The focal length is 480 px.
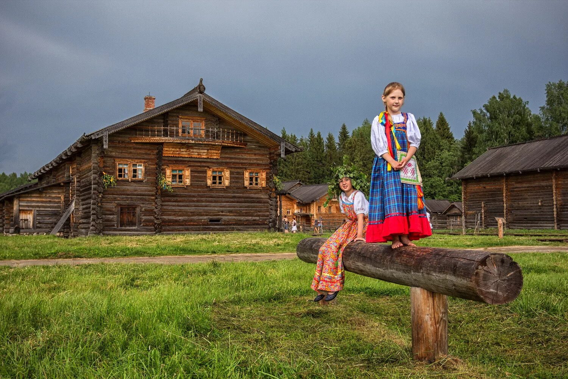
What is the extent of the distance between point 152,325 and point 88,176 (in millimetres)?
20658

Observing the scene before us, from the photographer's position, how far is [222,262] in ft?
33.7

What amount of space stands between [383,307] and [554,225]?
3096 cm

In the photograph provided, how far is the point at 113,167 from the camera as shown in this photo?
2264cm

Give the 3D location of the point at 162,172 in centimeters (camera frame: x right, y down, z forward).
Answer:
(-596, -83, 2345)

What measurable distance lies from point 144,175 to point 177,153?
1912mm

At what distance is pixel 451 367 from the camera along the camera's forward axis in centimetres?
370

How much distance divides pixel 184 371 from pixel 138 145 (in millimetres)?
20956

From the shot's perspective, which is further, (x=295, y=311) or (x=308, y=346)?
(x=295, y=311)

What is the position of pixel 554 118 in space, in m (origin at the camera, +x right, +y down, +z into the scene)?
(30.32, -7.99, 53.44)

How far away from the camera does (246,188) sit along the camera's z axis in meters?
25.1

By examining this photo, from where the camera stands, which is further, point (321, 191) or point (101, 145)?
point (321, 191)

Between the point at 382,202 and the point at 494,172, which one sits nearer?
the point at 382,202

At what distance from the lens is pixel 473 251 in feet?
12.6

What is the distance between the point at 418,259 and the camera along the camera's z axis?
13.5ft

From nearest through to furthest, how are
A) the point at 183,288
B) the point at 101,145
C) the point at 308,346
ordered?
the point at 308,346 → the point at 183,288 → the point at 101,145

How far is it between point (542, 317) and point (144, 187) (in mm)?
20389

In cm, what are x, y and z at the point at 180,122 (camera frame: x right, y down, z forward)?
(-516, -333, 2380)

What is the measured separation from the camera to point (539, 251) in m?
14.8

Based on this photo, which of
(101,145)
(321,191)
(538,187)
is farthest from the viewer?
(321,191)

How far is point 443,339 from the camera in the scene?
398cm

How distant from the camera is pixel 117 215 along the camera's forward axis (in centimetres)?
2272

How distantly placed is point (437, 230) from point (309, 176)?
3700 cm
